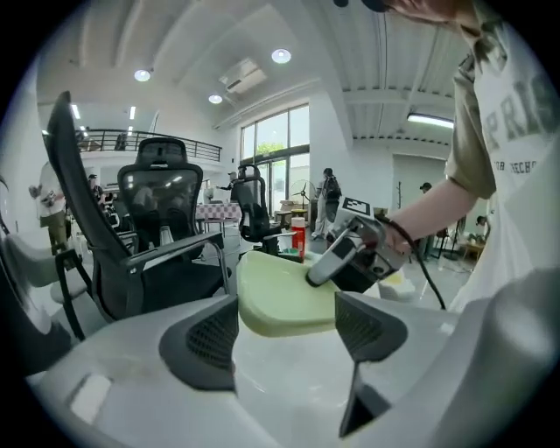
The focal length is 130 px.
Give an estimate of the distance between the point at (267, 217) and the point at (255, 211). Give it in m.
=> Approx. 0.15 meters.
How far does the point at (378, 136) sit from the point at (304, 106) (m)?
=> Approx. 2.76 meters.
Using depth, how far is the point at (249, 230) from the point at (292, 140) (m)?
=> Approx. 4.19 meters.
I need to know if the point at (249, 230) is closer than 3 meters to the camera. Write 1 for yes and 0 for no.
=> 1
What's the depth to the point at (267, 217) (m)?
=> Approx. 1.39 meters.
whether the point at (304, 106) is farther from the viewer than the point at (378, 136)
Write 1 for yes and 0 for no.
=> 1
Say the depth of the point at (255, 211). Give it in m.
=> Approx. 1.38 meters.
